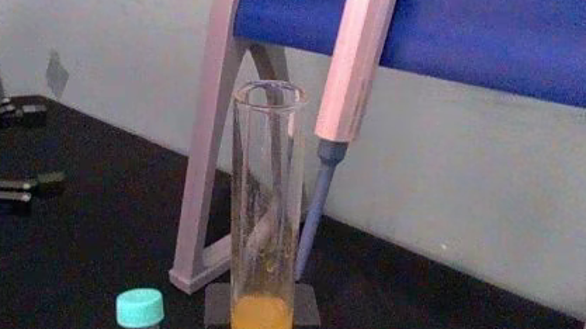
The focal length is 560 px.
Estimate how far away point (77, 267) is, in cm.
47.2
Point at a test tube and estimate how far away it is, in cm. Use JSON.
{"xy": [255, 234], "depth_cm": 12.3}
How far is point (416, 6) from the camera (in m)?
0.309
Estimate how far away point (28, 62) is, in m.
0.905
